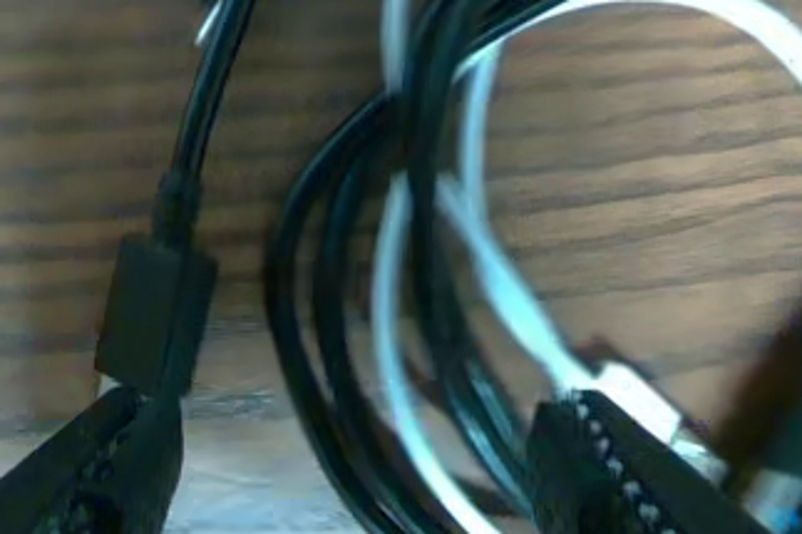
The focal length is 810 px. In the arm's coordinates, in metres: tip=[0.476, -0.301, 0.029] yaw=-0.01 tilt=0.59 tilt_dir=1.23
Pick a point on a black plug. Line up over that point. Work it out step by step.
Black plug: at (155, 314)
Where the gripper would land: (307, 387)
Offset right in the picture ~ -0.023 m
Offset up in the picture ~ 0.012 m
Picture right, in the arm's axes = (cos(yaw), sin(yaw)) = (cos(-0.01), sin(-0.01)) = (1.000, -0.010)
Picture up, in the arm's axes = (-sin(yaw), cos(yaw)) = (0.010, 1.000)
Move = offset right * picture right + offset up * picture up = -0.023 * (1.000, -0.010) + 0.012 * (0.010, 1.000) = (-0.023, 0.012) m
Goal = tip + move = (0.476, -0.301) + (-0.023, 0.012) = (0.453, -0.289) m
Length of the move = sqrt((-0.023)**2 + 0.012**2) = 0.026 m
Lined up already (within 0.02 m)? 0.026 >= 0.02, so no
